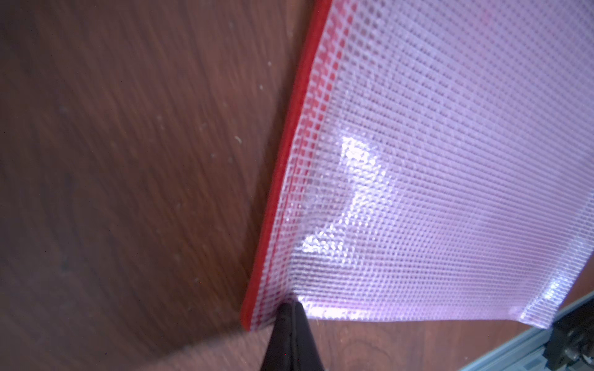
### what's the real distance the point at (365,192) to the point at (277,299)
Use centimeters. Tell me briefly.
Close to 5.6cm.

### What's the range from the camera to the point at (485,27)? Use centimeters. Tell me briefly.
7.3cm or so.

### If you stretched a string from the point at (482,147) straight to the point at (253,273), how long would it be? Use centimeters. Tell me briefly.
Close to 11.0cm.

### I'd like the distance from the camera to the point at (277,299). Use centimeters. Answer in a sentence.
The point at (277,299) sits about 8.8cm away.

